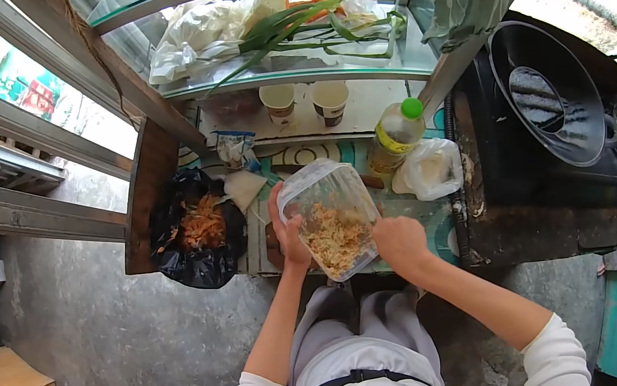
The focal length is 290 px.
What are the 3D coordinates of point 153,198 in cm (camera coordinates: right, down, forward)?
(-31.7, 0.5, 53.9)

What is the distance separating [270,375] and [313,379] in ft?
0.217

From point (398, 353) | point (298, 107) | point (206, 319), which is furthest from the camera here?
point (206, 319)

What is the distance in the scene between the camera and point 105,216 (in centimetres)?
49.4

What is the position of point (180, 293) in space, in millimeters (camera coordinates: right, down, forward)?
(-701, 521, 1405)

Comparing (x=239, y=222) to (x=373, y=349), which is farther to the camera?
(x=239, y=222)

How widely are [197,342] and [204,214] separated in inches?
46.38

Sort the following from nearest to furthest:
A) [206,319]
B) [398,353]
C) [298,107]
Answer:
[398,353], [298,107], [206,319]

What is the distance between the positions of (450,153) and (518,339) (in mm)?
401

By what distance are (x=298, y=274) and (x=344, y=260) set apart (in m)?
0.125

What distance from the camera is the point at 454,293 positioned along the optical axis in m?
0.318

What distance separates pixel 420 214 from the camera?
613 millimetres

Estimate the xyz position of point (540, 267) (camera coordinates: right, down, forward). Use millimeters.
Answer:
(1471, 439, 1383)

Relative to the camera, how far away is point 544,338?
22.3 centimetres

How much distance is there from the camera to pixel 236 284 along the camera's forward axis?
1415mm

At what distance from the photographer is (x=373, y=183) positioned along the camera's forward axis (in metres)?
0.609

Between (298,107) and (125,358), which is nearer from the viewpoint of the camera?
(298,107)

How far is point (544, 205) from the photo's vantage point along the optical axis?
1.955 feet

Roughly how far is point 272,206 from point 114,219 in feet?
1.114

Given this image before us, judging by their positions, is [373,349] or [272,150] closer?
[373,349]

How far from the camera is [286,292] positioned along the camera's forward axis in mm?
417

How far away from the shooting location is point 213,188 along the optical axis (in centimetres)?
59.0

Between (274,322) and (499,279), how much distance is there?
1398 mm
